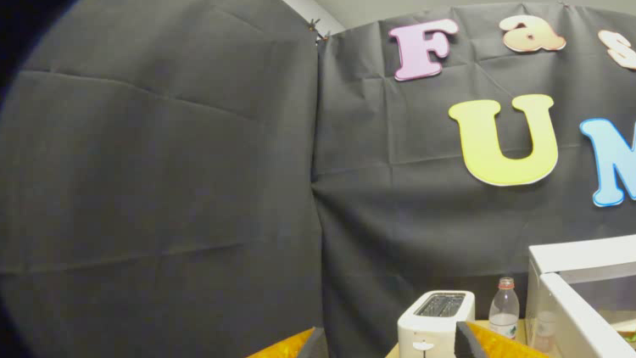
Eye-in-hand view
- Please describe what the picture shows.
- The picture shows a dark backdrop decorated with large colourful letters, with a white toaster, a clear bottle and a white box-like object at the lower right, and parts of a gripper at the bottom edge.
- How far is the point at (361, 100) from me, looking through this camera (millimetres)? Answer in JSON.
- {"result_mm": 1002}
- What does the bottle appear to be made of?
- The bottle appears to be made of clear plastic.
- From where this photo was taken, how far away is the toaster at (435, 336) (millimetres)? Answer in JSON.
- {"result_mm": 368}
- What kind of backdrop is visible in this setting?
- A dark fabric-like backdrop
